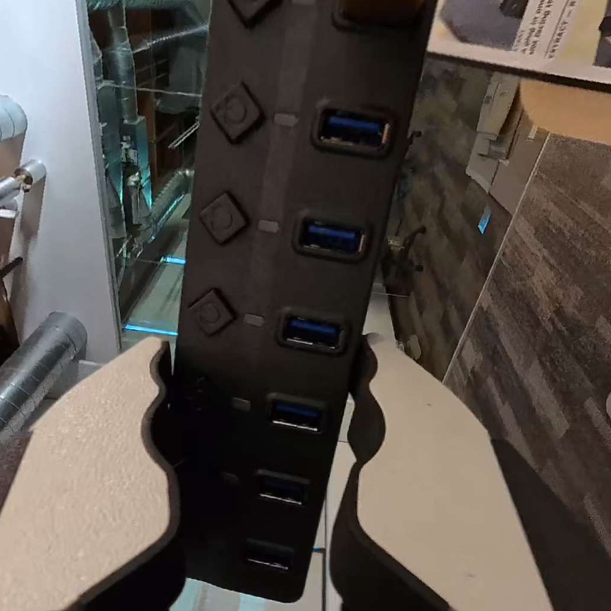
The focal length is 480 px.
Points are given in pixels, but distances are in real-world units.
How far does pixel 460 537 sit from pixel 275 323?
0.063 m

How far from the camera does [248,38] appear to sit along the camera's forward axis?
10.8 cm

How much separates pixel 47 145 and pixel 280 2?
310.7cm

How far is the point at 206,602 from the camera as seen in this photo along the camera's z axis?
2471mm

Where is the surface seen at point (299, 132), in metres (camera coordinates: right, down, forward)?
(-0.002, -0.036, 0.110)

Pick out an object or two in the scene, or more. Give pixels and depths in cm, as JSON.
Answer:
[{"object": "hub", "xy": [302, 197], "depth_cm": 11.2}]

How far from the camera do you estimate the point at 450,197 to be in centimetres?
425.7

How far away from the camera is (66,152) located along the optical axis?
2742 mm

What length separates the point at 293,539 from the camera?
0.122m

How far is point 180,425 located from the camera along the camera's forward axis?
0.120 m

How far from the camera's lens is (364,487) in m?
0.078

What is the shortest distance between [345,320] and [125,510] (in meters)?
0.065

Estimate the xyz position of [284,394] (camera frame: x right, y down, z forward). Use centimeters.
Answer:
(-0.6, 2.3, 11.7)

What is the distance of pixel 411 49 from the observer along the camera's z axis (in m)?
0.105
